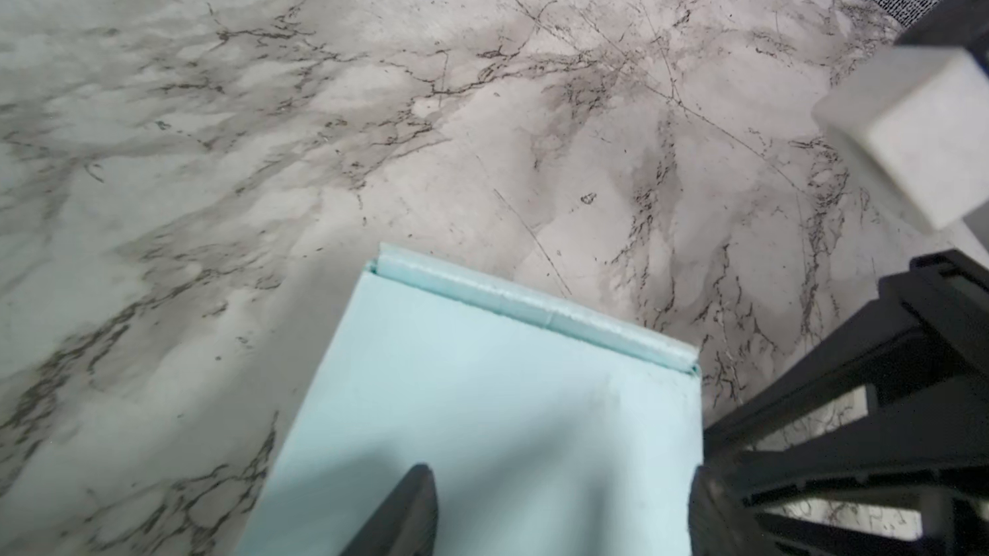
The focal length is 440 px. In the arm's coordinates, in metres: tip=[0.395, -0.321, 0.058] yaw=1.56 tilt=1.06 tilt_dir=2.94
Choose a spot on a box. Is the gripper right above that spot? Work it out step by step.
Box: pixel (510, 429)
Where the gripper would land: (539, 501)
Gap right in the picture ≈ -0.007 m
Gap up in the picture ≈ 0.014 m
Picture right, in the arm's axes = (cos(yaw), sin(yaw)) = (cos(1.56), sin(1.56)) = (0.011, 1.000)
Picture up, in the arm's axes = (-sin(yaw), cos(yaw)) = (-1.000, 0.011)
Move = gap right × picture right + gap up × picture up = -0.007 × (0.011, 1.000) + 0.014 × (-1.000, 0.011) = (-0.014, -0.007) m
Target = tip + move = (0.395, -0.321) + (-0.014, -0.007) = (0.381, -0.328) m
Length of the move = √((-0.014)² + (-0.007)²) = 0.016 m
Lined up (within 0.02 m)? 0.016 < 0.02, so yes
